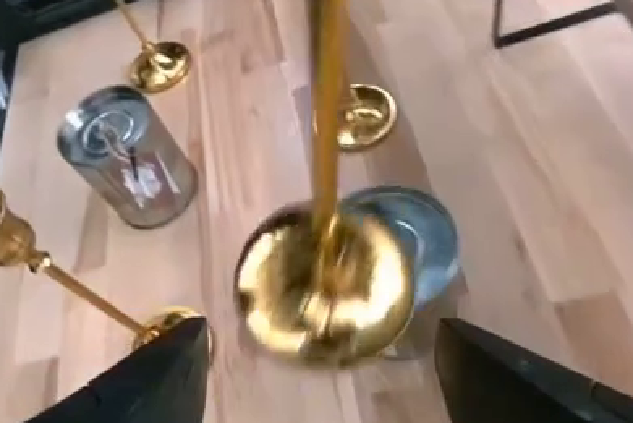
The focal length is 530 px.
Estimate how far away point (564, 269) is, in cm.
33.6
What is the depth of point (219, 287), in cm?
40.1
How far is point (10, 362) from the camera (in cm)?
42.0
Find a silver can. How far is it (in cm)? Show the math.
Pixel: (115, 141)
Opposite edges: (81, 104), (184, 210)
Size in pixels = sqrt((184 - 81)**2 + (210 - 104)**2) = 148 px
Actual size ~ 11.2 cm
Distance from the camera = focal length * actual size / size in pixels = 530 * 11.2 / 148 = 40.1 cm
